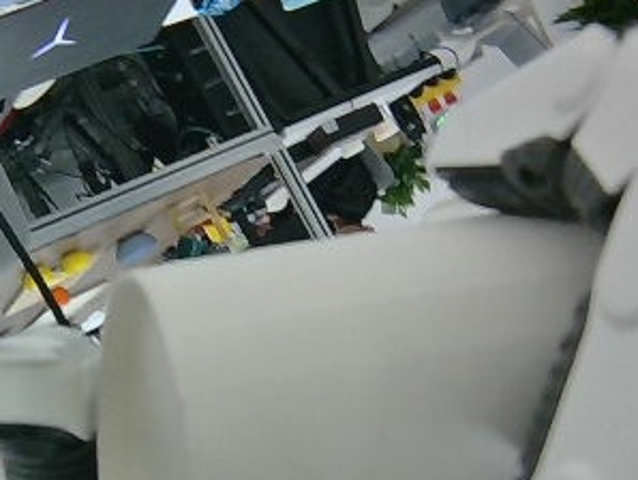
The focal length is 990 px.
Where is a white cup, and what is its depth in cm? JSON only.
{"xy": [317, 408], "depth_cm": 10.0}
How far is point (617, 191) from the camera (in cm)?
9.0
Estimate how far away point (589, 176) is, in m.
0.10
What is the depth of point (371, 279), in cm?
10.7
